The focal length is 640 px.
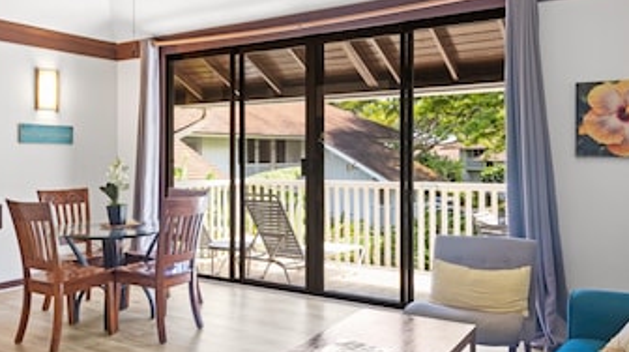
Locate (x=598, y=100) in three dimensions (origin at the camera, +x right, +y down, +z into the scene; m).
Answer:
(1.90, -0.50, 4.62)

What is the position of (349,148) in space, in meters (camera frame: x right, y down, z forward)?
(0.31, -0.24, 6.04)

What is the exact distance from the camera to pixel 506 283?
12.4 ft

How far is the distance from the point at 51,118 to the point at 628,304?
545 cm

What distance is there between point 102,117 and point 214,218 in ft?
5.54

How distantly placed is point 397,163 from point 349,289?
4.23 feet

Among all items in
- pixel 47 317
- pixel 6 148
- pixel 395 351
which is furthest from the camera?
pixel 6 148

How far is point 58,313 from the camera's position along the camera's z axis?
4.06 metres

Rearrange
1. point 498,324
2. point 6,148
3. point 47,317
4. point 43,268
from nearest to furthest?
point 498,324 → point 43,268 → point 47,317 → point 6,148

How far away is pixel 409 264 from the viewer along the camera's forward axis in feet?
18.2

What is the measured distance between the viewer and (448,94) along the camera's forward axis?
550cm

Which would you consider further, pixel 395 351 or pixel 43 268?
pixel 43 268

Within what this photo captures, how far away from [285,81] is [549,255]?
2.98 metres

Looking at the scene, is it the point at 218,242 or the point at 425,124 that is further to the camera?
the point at 218,242

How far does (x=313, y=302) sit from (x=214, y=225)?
5.85 feet

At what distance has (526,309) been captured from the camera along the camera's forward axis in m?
3.73

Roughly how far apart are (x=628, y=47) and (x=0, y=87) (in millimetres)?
5230

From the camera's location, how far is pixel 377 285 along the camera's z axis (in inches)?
238

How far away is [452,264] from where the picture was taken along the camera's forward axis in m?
3.98

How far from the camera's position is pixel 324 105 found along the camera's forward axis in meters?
6.07

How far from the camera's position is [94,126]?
694 centimetres

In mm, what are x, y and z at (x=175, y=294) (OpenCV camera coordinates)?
(-1336, 1137, 5971)
